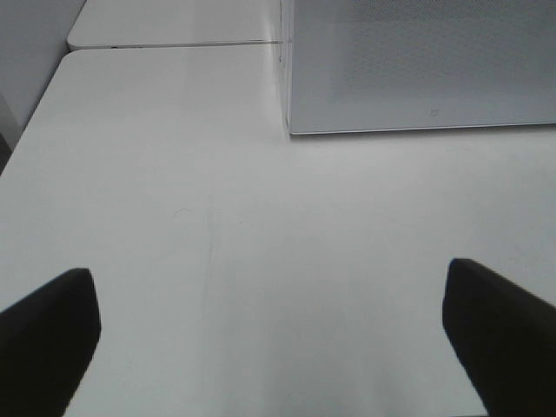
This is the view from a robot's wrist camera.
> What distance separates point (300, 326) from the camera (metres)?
The distance between the lens and point (300, 326) is 0.38 m.
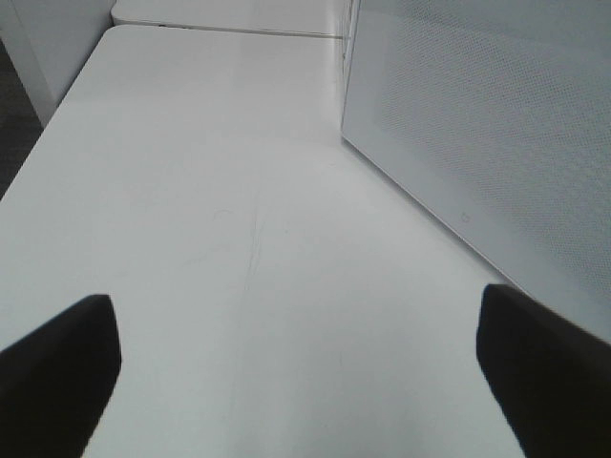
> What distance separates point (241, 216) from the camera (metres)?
The distance between the lens and point (241, 216) is 0.47 m.
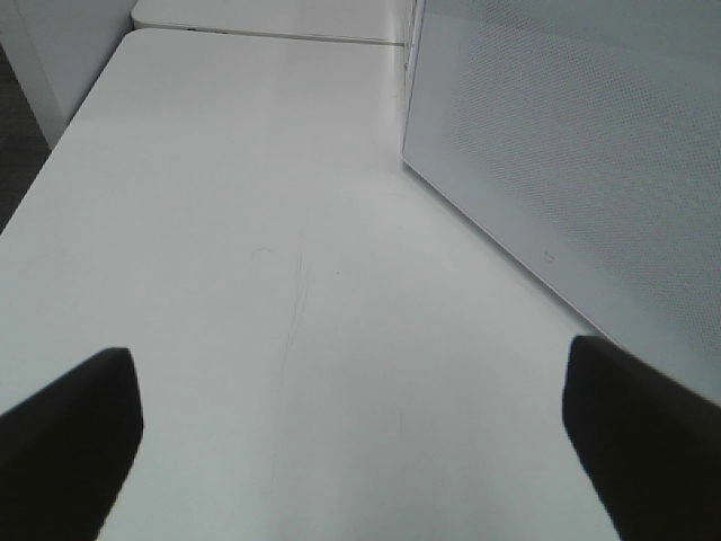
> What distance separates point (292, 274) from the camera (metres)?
The distance between the lens and point (292, 274) is 0.46 m.
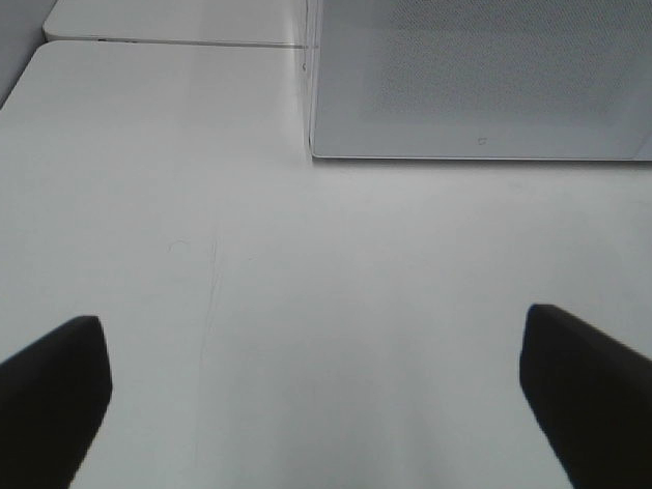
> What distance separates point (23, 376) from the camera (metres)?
The distance between the lens and point (23, 376) is 0.09 m.
